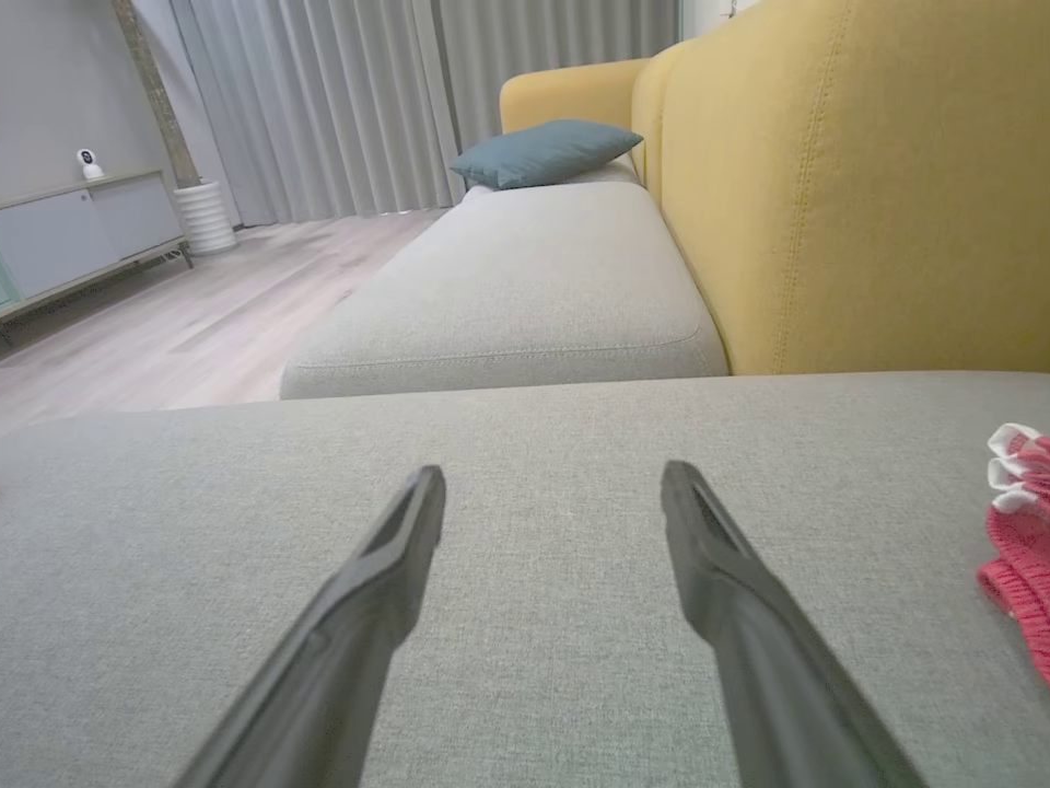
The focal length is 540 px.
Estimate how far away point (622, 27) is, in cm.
310.8
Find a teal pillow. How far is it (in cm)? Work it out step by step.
Position in the image: (541, 154)
Edges: (464, 177), (628, 130)
Size in pixels = sqrt((628 - 464)^2 + (177 - 130)^2) = 171 px
True size: about 53.6 cm
Depth = focal length * true size / size in pixels = 540 * 53.6 / 171 = 169.3 cm
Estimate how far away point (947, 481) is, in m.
0.29
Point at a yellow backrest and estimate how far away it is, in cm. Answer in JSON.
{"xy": [907, 138], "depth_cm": 42.1}
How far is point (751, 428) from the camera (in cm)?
35.8
